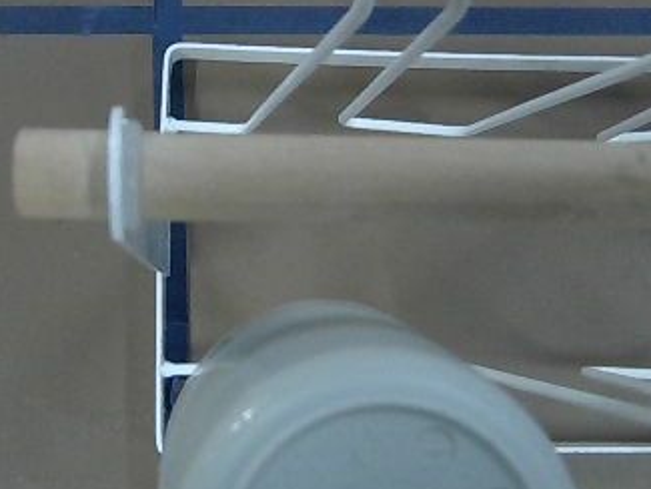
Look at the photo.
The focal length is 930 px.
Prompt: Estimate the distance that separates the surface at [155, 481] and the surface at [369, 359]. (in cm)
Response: approx. 18.5 cm

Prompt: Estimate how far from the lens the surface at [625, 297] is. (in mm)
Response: approx. 320 mm

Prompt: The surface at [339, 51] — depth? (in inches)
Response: approx. 12.2 in

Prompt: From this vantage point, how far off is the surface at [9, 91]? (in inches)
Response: approx. 11.9 in

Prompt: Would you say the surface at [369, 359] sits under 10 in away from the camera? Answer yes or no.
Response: yes

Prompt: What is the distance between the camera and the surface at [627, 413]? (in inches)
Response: approx. 12.4 in

